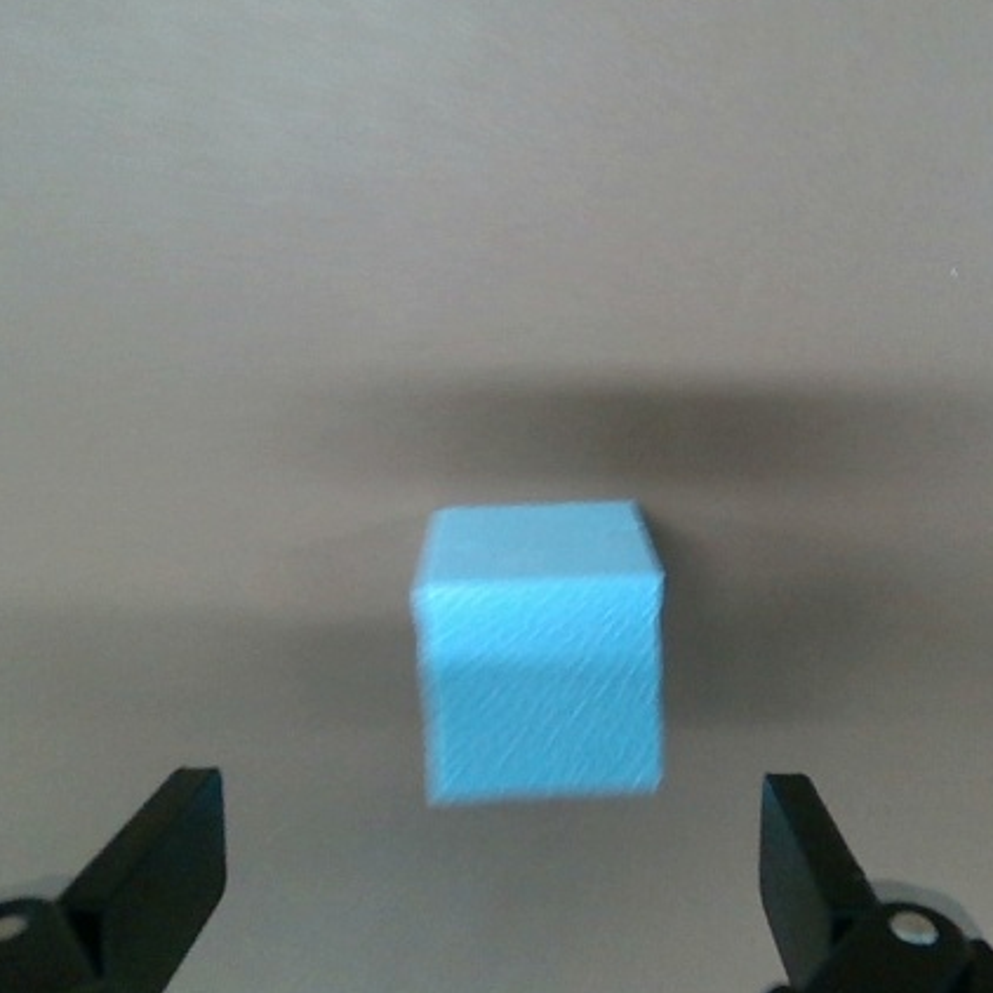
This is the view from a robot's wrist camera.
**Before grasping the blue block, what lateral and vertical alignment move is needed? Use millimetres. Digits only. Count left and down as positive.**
-5, -21

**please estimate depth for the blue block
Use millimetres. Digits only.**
216

